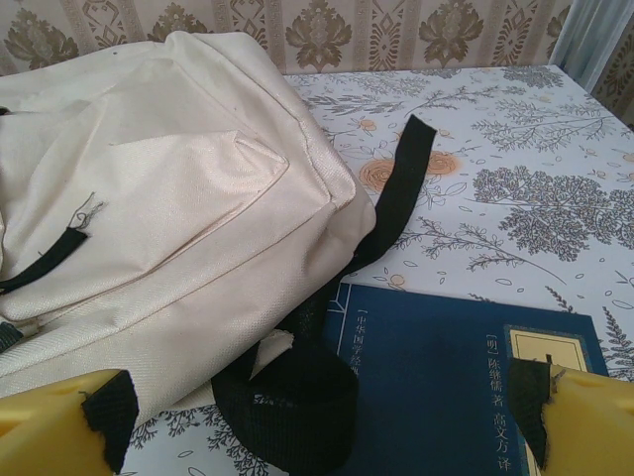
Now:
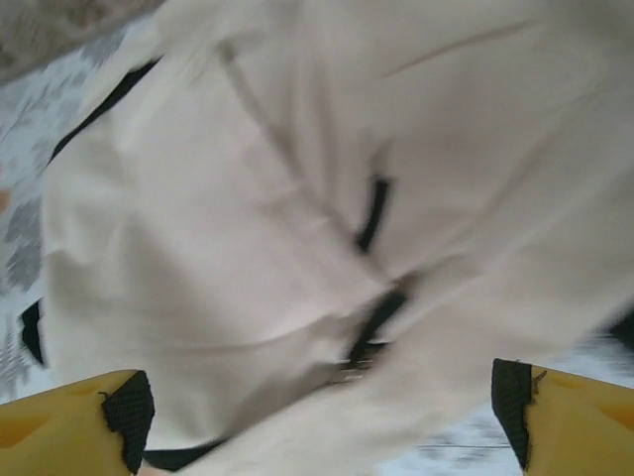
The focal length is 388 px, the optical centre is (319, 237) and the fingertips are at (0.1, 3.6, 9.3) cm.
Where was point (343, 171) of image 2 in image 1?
[44, 218]
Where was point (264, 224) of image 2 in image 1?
out of view
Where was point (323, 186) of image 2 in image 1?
[19, 231]
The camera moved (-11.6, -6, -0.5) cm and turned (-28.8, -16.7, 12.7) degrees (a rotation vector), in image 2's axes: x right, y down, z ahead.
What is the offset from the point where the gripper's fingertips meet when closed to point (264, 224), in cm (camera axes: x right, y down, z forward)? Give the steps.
Match in image 1: out of view, so can't triangulate
Depth ≈ 24.0 cm
Right of the camera = (x − centre x) × depth ÷ focal length = (264 − 319) × 24.0 ÷ 388 = -3.4 cm
Down from the camera = (y − centre y) × depth ÷ focal length = (224 − 237) × 24.0 ÷ 388 = -0.8 cm
Offset = (right, down, depth) − fingertips = (-3.4, -0.8, 24.0) − (0.1, 3.6, 9.3) = (-3.5, -4.4, 14.7) cm
Between the fingers? no
